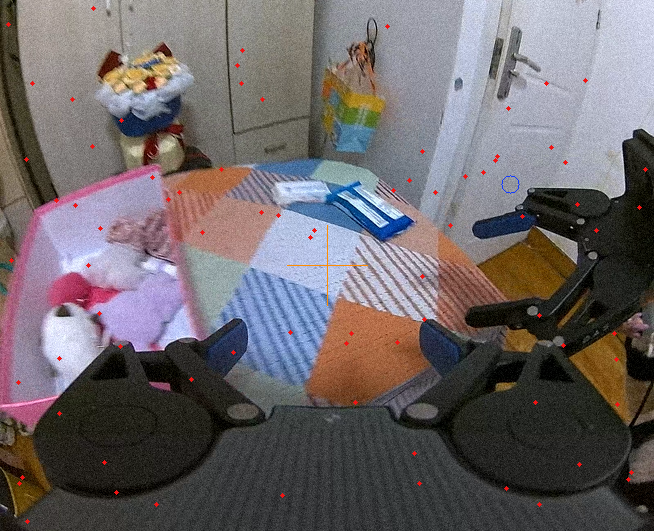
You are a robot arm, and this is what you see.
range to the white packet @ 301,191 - 47.5 centimetres
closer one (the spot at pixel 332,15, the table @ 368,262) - The table @ 368,262
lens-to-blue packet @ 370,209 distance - 45.7 centimetres
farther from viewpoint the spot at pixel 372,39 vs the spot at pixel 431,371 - The spot at pixel 372,39
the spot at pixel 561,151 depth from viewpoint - 108.0 centimetres
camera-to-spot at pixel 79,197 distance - 29.8 centimetres
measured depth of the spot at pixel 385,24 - 69.9 centimetres
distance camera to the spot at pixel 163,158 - 73.6 centimetres
